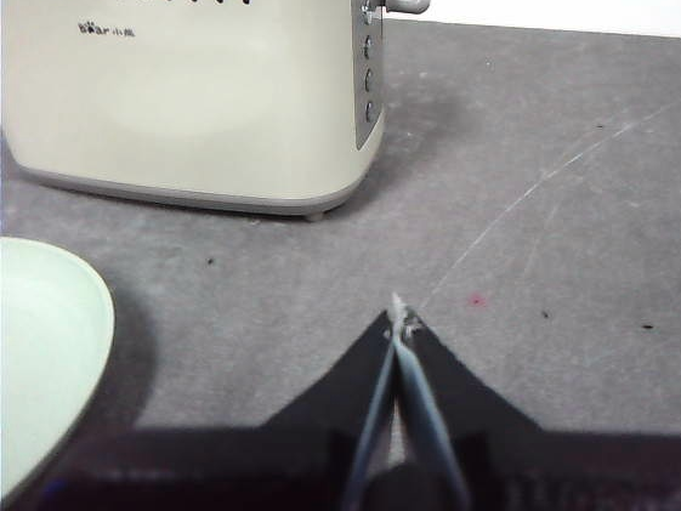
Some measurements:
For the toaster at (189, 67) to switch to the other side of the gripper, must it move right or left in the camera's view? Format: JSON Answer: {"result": "right"}
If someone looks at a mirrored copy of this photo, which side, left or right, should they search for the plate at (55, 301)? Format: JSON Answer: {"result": "right"}
